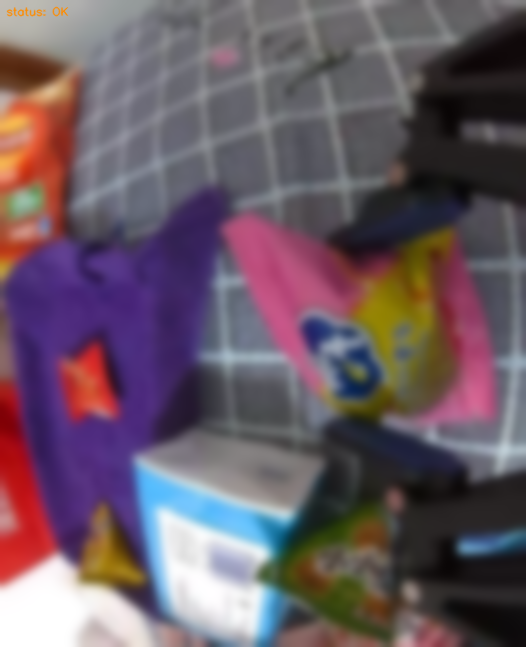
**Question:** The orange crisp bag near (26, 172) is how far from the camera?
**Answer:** 8.5 inches

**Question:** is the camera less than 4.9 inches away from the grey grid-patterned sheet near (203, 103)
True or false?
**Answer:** false

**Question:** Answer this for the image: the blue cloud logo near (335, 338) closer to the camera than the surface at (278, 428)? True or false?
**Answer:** true

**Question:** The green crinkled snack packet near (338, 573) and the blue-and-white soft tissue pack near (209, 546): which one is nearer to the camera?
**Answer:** the green crinkled snack packet

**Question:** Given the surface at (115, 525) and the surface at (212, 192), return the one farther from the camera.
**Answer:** the surface at (115, 525)

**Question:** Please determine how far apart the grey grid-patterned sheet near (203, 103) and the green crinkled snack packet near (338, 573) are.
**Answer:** 10.5 inches

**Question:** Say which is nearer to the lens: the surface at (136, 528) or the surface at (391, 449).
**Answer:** the surface at (391, 449)

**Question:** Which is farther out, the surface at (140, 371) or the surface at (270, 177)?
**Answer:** the surface at (140, 371)

